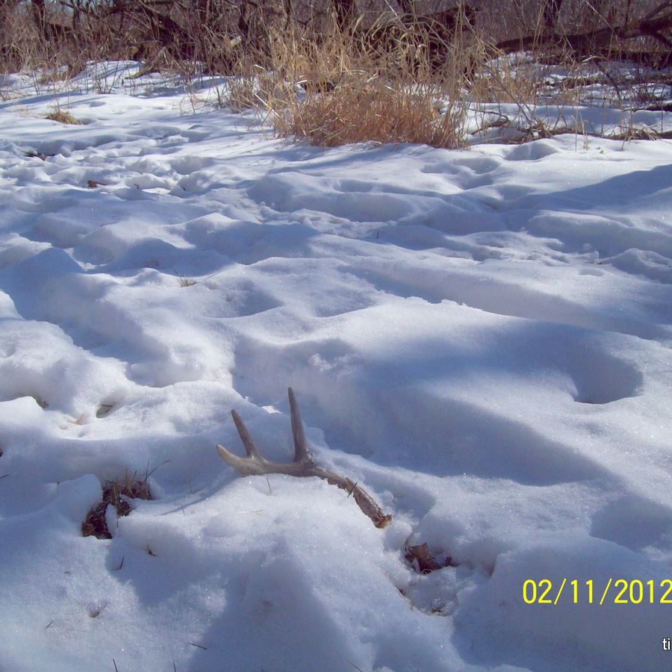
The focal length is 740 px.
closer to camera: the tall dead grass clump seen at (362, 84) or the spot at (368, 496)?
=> The spot at (368, 496).
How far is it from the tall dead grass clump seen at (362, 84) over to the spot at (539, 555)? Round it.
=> Roughly 3.4 m.
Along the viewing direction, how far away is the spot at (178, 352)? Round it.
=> Roughly 2.1 m.
